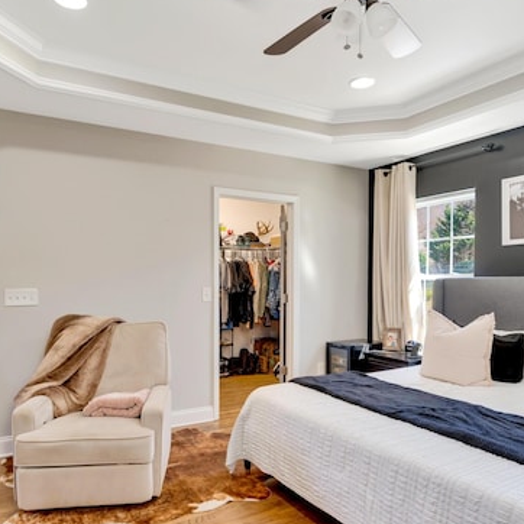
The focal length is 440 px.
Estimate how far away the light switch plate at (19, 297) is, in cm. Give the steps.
Edge pixels: (3, 297), (39, 297)
Real size: about 25.2 cm
Size in the image = 39 - 3 = 36 px
Depth = focal length * real size / size in the image = 440 * 25.2 / 36 = 308.0 cm
